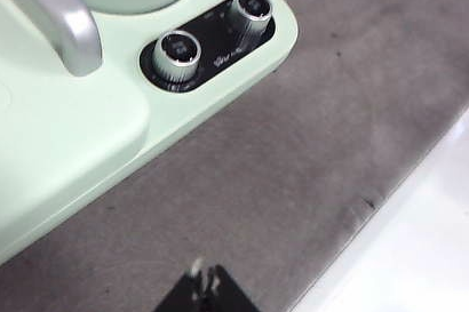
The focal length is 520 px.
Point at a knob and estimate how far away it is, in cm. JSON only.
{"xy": [177, 50], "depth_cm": 37.4}
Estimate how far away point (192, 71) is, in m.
0.376
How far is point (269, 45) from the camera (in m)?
0.425
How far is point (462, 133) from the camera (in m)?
0.516
